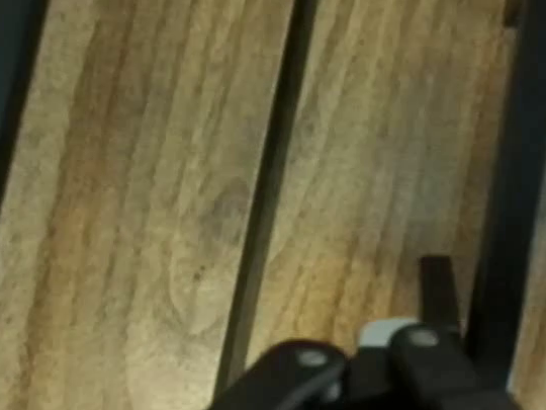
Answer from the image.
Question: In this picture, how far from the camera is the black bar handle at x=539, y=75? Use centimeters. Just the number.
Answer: 15

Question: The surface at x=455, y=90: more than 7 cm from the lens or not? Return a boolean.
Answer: true

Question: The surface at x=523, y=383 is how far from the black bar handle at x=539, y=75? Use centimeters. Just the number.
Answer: 7

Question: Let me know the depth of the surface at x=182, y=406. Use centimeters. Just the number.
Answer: 17

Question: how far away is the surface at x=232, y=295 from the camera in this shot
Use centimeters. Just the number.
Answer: 18

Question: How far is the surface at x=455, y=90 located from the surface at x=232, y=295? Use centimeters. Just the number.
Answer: 7

